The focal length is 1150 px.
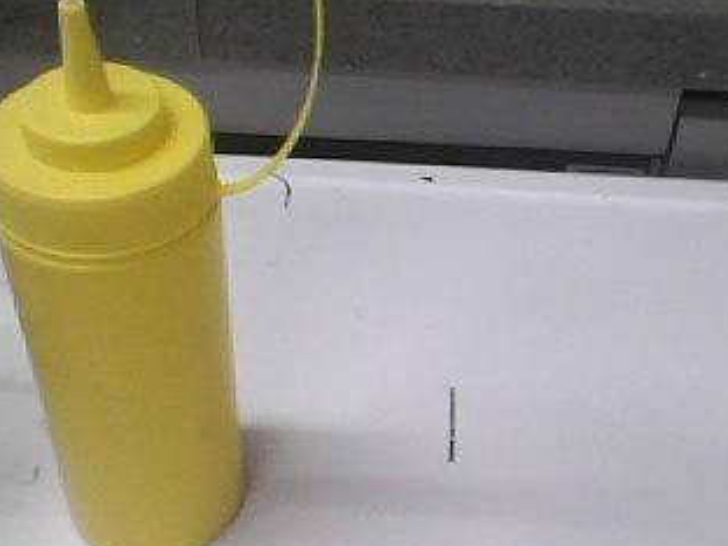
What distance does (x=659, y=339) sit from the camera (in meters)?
0.481

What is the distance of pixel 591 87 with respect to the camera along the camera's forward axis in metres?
0.541

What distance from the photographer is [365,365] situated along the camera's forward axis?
46.9cm

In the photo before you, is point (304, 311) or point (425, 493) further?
point (304, 311)

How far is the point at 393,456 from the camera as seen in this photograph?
433 millimetres

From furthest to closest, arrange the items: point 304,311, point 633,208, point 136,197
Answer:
point 633,208 → point 304,311 → point 136,197

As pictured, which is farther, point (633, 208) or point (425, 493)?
point (633, 208)

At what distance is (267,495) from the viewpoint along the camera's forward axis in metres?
0.418

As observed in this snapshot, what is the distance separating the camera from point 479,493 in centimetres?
42.2

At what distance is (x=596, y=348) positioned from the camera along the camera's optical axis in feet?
1.566

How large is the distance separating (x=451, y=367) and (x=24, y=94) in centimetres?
22.3

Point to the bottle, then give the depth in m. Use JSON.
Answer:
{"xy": [117, 341], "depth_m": 0.318}

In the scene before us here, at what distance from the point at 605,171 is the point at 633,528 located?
0.698 feet

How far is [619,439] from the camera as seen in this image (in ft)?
1.451

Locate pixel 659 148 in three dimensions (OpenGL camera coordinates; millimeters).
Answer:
(144, 61, -563)

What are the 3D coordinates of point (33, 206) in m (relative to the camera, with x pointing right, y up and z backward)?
(-0.083, 0.017, -0.290)

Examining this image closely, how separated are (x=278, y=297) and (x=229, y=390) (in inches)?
5.00

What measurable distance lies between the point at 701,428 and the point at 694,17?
0.176m
